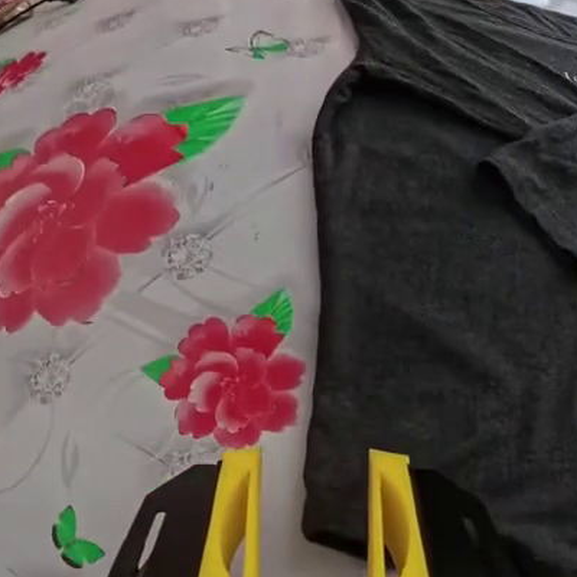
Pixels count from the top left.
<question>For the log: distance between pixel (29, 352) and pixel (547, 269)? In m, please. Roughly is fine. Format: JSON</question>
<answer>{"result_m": 0.35}</answer>
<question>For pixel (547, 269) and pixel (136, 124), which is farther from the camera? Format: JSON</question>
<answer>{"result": "pixel (136, 124)"}</answer>
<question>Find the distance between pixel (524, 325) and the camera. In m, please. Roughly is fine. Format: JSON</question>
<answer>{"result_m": 0.23}</answer>
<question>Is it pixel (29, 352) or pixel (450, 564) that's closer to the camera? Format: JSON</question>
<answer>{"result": "pixel (450, 564)"}</answer>
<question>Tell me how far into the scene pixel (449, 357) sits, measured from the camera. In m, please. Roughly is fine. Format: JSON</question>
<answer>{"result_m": 0.22}</answer>
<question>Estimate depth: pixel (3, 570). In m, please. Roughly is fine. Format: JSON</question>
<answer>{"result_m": 0.18}</answer>
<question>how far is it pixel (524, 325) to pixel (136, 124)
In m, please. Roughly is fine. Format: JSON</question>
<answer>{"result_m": 0.32}</answer>
